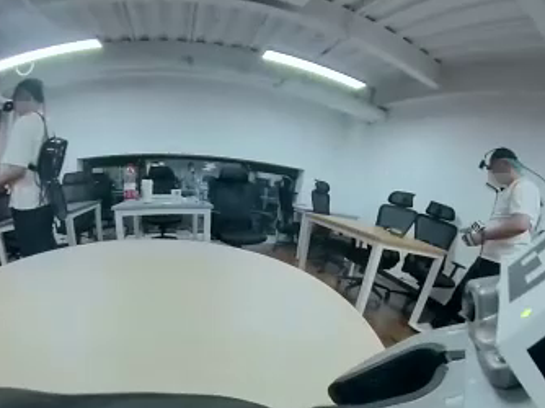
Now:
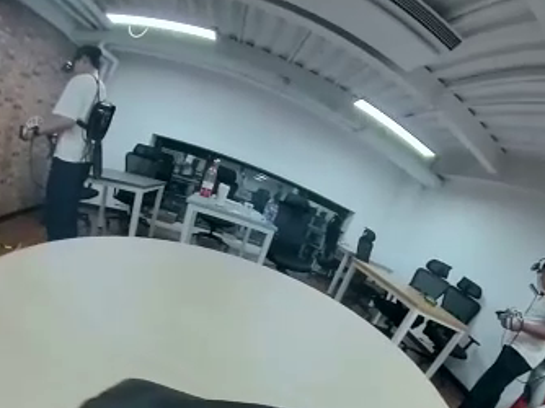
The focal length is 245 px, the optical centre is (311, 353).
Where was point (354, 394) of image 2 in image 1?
[182, 347]
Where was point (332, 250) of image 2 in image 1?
[289, 214]
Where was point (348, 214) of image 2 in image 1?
[298, 173]
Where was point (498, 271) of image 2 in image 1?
[465, 186]
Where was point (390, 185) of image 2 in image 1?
[333, 131]
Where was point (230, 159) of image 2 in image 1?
[160, 155]
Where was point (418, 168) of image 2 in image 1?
[356, 105]
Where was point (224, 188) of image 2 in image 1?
[147, 184]
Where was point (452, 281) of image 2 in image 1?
[420, 209]
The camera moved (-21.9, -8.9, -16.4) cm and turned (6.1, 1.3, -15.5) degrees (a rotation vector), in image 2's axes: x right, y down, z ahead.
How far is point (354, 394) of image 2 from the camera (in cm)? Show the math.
Match in image 1: (182, 347)
Lens distortion: too large to triangulate
Estimated depth ≈ 41.7 cm
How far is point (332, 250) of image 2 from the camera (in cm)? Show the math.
Match in image 1: (289, 214)
Lens distortion: too large to triangulate
Estimated depth ≈ 386.8 cm
